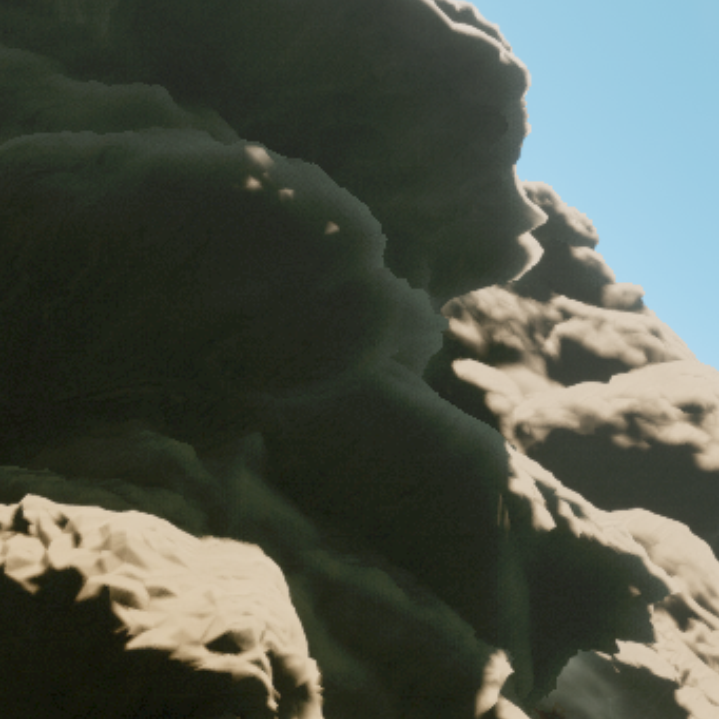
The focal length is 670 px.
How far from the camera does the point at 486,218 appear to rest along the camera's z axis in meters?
64.0

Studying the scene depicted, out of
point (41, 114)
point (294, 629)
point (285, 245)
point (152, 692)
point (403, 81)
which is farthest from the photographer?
point (403, 81)

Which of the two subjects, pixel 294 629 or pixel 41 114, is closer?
pixel 294 629

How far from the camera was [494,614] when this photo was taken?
3682cm

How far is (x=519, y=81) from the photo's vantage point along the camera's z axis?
5500cm

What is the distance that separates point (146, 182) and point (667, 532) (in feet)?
209

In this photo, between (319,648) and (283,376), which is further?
(283,376)

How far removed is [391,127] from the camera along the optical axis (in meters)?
49.7

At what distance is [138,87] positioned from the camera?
136 feet

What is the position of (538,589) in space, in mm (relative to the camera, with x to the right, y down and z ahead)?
(11798, 14952, 42578)

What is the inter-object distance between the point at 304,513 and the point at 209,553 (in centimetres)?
1252

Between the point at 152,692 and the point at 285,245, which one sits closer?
the point at 152,692

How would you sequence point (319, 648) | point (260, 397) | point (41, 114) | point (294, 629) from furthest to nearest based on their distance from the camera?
point (41, 114) > point (260, 397) > point (319, 648) > point (294, 629)

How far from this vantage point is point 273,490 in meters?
32.2

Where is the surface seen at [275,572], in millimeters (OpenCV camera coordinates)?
(-2776, 7276, 23066)

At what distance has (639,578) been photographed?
145 ft

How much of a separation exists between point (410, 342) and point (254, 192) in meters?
20.5

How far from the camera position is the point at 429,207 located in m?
58.1

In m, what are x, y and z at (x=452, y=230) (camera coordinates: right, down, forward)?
(9.00, -12.07, 63.43)

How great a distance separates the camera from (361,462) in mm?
35794

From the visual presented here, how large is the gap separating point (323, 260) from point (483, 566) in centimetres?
1874

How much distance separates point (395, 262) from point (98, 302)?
28980 millimetres

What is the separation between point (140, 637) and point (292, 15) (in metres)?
43.4
